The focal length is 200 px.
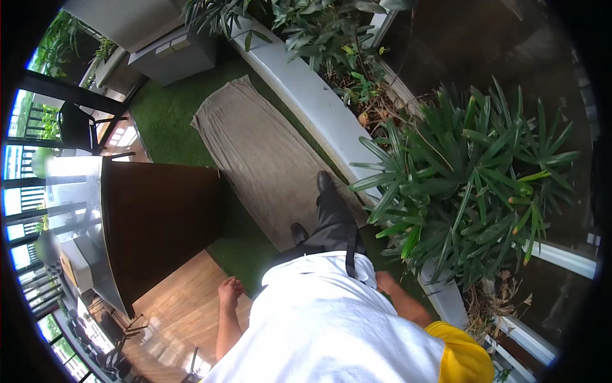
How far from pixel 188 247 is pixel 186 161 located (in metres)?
0.634

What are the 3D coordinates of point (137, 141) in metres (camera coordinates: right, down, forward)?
(-1.596, -0.410, 1.295)

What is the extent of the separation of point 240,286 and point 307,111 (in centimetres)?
76.9

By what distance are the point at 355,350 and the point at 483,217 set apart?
1.113 ft

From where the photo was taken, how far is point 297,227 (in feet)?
4.171

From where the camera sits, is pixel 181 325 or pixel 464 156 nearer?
pixel 464 156

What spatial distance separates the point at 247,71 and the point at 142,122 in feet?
3.493

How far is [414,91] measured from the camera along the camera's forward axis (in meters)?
0.754

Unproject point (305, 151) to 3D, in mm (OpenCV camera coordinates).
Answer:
(-15, -219, 1262)

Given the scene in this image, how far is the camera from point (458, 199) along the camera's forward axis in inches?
17.41

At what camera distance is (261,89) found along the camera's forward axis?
4.036 ft

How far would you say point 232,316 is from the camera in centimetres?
44.5

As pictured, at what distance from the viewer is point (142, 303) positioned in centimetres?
125.0

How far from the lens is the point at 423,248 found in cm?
44.7

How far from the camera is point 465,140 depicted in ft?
1.194

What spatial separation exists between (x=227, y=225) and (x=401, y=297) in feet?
3.705

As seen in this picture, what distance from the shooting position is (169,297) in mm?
1257

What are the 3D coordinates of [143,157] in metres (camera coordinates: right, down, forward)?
(-1.373, -0.230, 1.207)

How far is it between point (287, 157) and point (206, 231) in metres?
0.723
